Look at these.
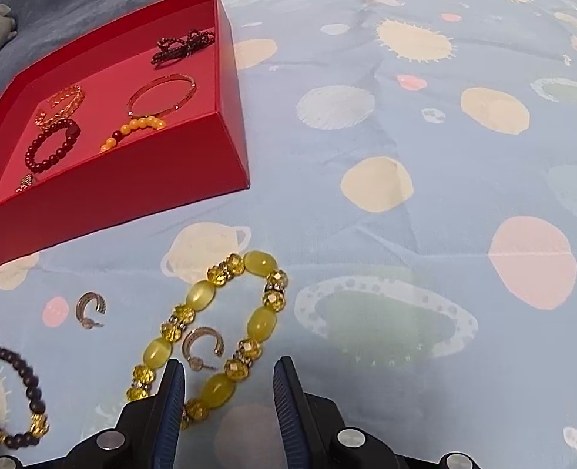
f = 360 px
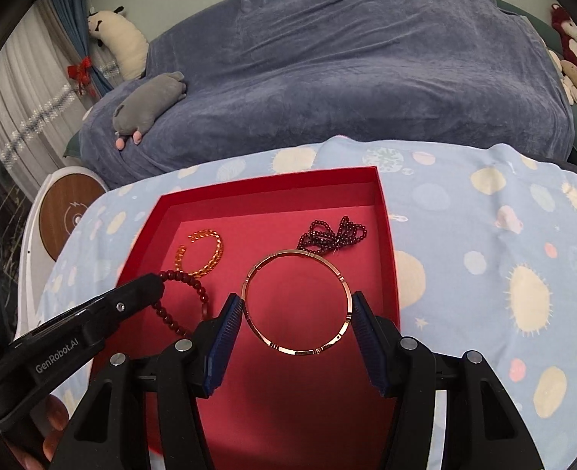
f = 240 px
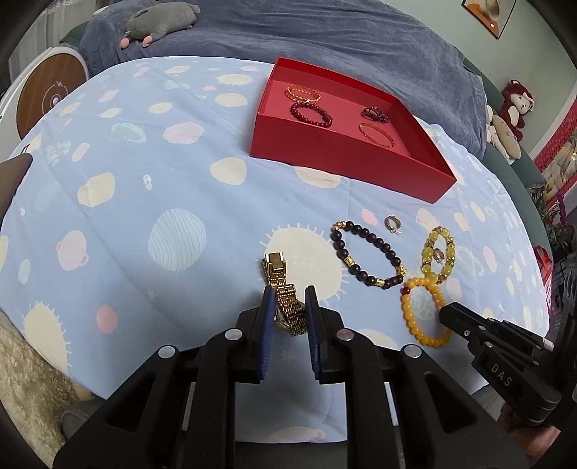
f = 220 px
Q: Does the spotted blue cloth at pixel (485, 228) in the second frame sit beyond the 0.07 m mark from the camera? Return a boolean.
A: true
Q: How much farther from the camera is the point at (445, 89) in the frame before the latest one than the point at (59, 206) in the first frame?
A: 0.329 m
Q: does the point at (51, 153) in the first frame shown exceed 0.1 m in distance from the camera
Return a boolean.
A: true
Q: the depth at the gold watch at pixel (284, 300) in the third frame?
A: approx. 0.130 m
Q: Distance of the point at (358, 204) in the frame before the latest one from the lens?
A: approx. 0.220 m
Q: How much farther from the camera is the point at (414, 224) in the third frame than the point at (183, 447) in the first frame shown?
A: 0.098 m
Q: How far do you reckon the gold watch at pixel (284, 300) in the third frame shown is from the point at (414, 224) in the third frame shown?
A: approx. 0.173 m
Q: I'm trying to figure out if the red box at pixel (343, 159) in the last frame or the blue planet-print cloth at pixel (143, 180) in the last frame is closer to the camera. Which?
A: the blue planet-print cloth
